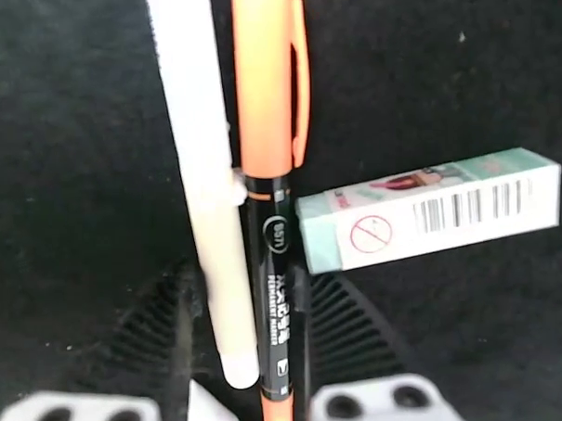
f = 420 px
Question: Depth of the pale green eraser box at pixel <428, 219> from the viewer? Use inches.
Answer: 4.3 inches.

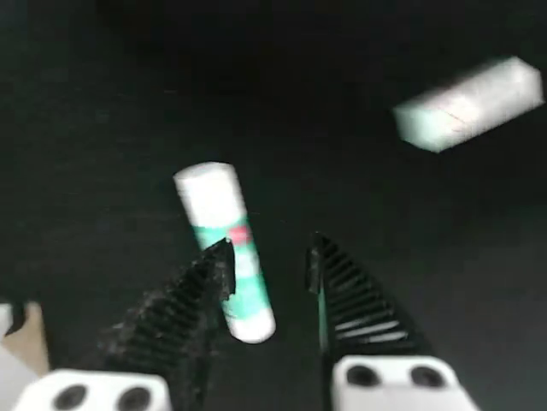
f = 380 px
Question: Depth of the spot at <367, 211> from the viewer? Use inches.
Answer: 8.0 inches.

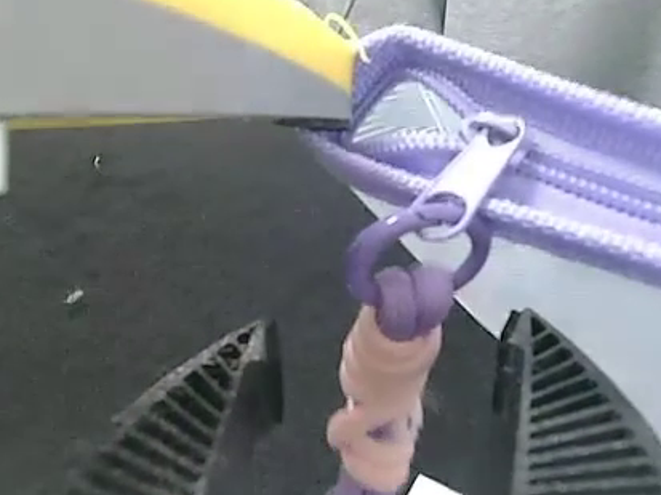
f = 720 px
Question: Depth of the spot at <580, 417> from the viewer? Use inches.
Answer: 3.8 inches.

